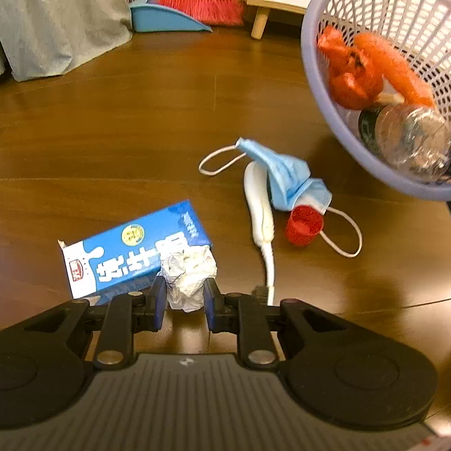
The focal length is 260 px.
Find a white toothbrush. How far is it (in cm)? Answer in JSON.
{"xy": [255, 179], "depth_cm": 26.3}
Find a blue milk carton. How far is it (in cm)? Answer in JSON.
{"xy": [118, 260], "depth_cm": 19.3}
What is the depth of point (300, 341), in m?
0.068
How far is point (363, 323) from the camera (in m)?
0.193
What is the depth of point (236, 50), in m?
0.499
